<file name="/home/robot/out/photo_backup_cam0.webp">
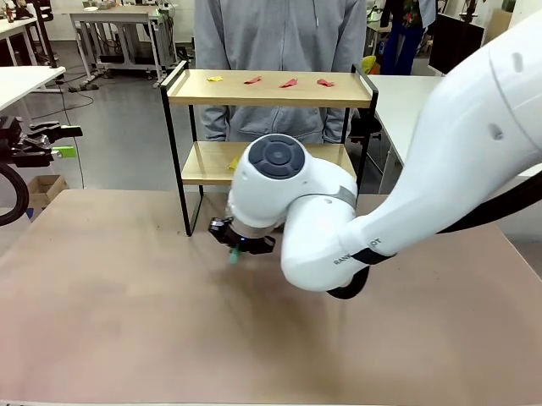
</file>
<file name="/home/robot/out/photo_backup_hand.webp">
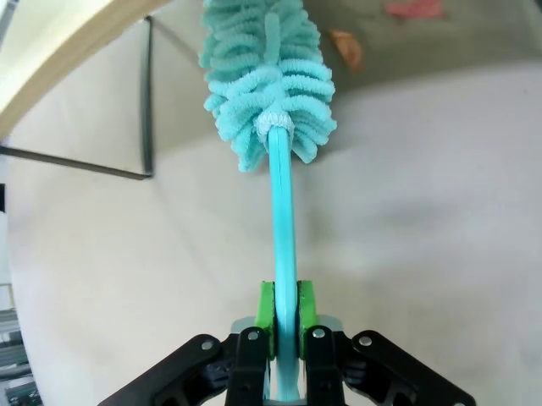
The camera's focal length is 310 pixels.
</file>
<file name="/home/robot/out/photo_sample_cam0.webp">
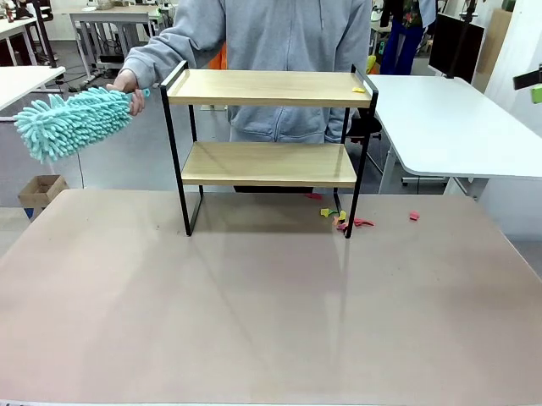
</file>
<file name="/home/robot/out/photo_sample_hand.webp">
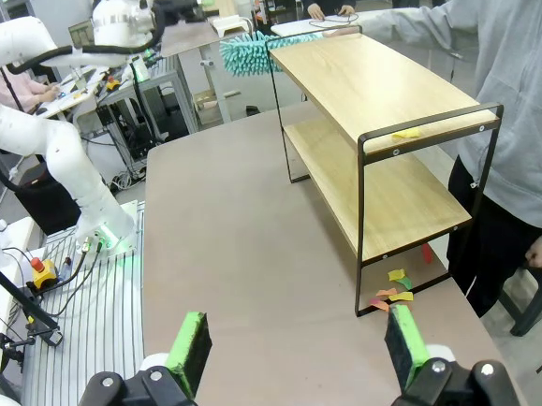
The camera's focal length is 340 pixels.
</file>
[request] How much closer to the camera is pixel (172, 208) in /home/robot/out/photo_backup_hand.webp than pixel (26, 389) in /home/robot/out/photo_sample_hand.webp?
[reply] 39.2 cm
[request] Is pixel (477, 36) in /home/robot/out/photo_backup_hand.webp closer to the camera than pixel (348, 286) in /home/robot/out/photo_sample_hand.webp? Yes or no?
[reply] Yes
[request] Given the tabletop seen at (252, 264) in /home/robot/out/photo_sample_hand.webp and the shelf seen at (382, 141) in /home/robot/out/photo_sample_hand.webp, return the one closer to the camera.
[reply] The shelf
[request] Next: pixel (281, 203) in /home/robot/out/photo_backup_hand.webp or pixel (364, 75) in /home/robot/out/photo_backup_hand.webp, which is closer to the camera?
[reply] Pixel (281, 203) in /home/robot/out/photo_backup_hand.webp
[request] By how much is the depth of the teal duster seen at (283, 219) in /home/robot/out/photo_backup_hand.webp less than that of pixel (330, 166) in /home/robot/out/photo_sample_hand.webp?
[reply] 48.0 cm
